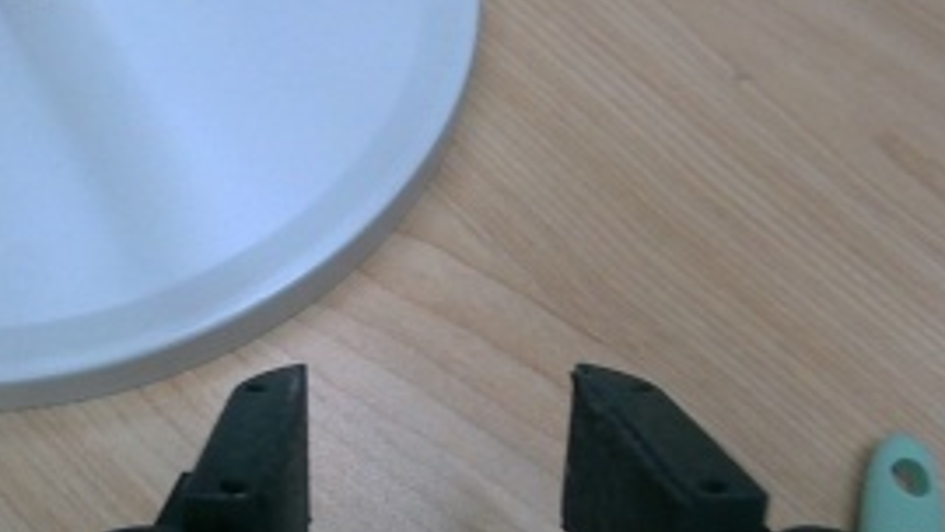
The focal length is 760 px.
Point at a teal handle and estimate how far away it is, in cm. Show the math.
Location: (901, 523)
Edge pixels: (862, 518), (943, 518)
Apparent size = 943 − 862 = 81 px
True size ≈ 1.5 cm
Distance from the camera = focal length × true size ÷ apparent size = 760 × 1.5 ÷ 81 = 14.1 cm
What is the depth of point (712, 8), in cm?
19.4
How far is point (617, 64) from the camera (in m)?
0.185
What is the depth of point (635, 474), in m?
0.081
